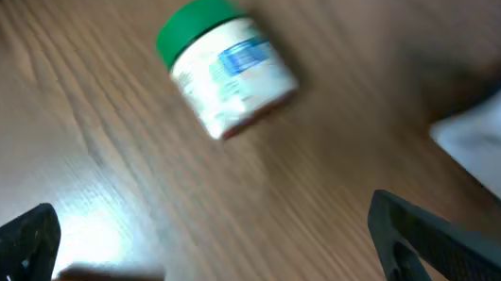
Of the container @ column 233, row 77 and the round green lid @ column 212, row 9, the one the claw is nearest to is the container.
